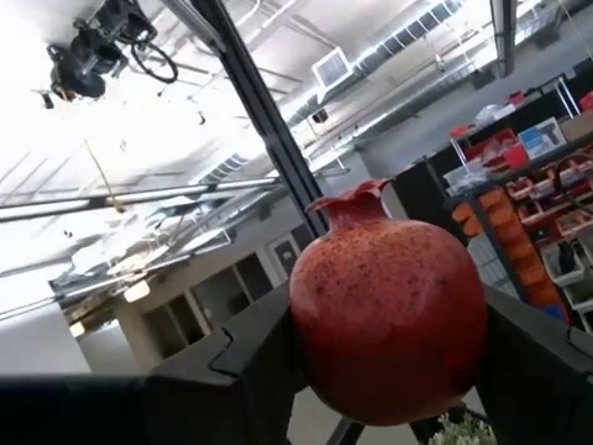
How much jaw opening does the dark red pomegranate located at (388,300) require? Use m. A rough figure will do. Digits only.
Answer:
0.04
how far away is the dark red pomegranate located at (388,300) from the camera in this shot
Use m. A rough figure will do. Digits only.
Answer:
0.08
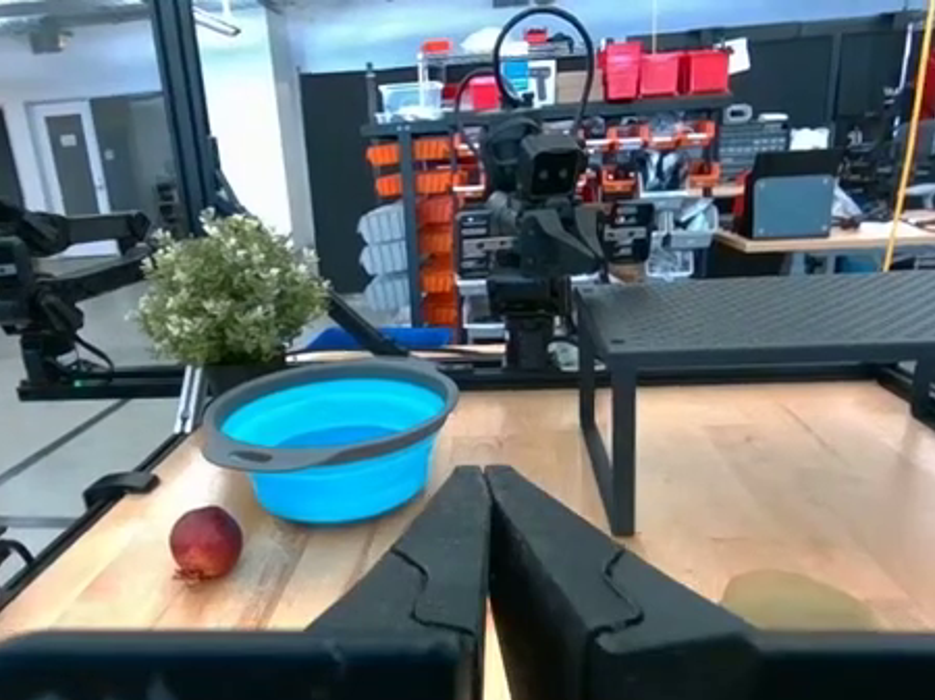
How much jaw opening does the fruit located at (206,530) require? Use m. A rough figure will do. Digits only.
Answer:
0.05
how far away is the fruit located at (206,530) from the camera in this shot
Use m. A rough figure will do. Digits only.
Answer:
0.45
